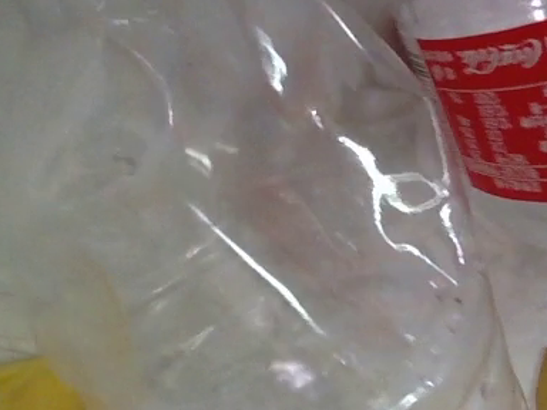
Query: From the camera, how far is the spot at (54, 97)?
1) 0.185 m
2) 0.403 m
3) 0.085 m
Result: 3
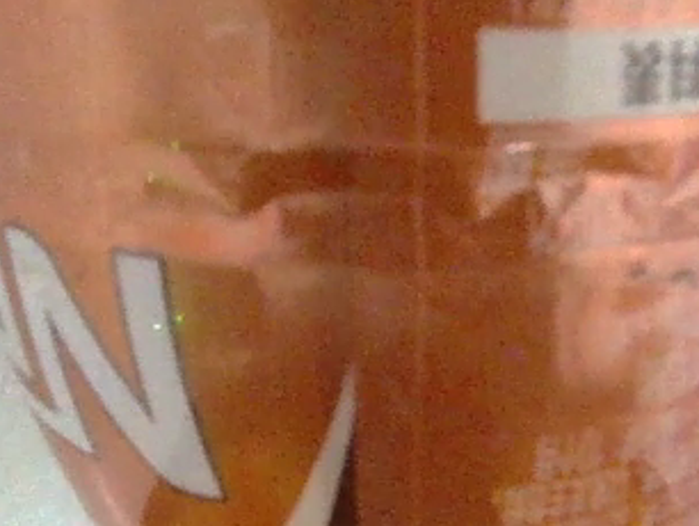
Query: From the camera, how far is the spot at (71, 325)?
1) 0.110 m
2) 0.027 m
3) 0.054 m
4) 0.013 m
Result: 3
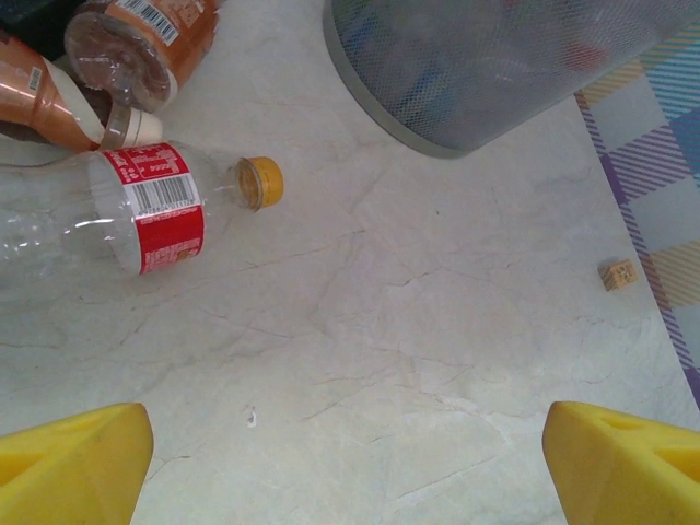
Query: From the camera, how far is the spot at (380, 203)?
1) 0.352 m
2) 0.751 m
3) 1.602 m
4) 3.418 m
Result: 1
